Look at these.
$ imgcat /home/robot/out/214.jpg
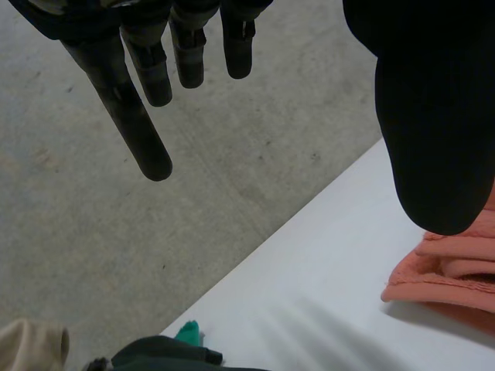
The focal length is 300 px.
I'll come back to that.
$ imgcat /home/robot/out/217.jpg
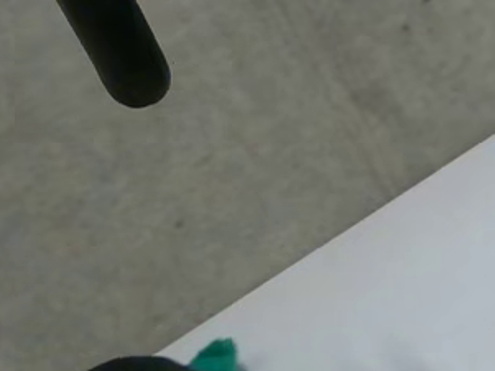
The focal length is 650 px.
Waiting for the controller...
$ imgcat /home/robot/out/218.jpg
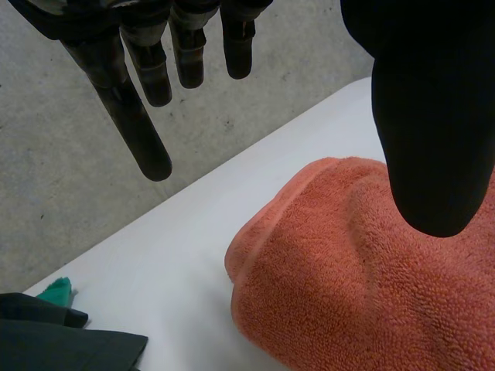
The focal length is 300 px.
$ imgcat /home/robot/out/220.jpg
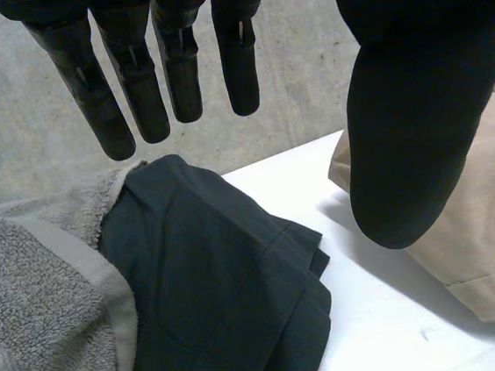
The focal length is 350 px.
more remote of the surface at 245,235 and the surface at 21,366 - the surface at 245,235
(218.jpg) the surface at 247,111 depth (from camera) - 73.7 centimeters
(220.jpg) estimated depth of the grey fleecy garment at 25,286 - 18.7 centimeters
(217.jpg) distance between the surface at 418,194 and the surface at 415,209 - 3.4 centimeters
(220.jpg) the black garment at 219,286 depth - 20.1 centimeters
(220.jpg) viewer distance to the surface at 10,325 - 17.3 centimeters
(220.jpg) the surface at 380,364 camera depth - 18.4 centimeters
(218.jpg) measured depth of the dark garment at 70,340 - 24.6 centimeters
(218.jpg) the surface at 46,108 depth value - 53.2 centimeters
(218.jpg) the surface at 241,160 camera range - 67.5 centimeters
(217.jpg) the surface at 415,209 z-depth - 62.2 centimeters
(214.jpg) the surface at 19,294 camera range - 55.1 centimeters
